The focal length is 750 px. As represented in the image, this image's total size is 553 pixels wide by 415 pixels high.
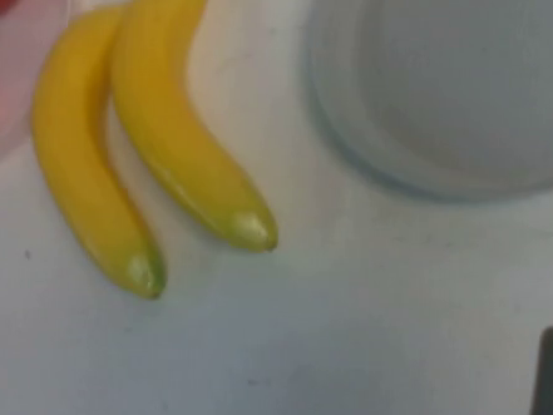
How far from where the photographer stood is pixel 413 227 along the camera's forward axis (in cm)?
32.8

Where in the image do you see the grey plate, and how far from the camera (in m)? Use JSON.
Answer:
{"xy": [523, 53], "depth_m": 0.329}

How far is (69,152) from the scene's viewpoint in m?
0.388

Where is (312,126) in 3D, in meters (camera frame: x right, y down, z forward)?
(0.018, -0.040, 0.367)

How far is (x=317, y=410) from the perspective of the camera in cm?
32.3

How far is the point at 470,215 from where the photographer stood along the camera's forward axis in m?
0.318

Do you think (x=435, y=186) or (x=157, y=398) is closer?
(x=435, y=186)

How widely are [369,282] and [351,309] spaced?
0.014m

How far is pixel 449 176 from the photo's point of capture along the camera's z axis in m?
0.324

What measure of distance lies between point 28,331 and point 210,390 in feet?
0.394

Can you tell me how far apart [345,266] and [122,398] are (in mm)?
130

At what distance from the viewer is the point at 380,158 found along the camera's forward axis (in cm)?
33.5

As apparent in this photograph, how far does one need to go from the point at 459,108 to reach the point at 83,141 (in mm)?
189

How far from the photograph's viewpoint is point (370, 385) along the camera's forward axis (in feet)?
1.036

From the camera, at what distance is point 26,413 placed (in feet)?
1.292

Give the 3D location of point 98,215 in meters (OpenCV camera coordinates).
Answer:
(-0.088, 0.004, 0.375)

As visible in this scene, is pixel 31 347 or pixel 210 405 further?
pixel 31 347

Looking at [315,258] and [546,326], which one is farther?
[315,258]
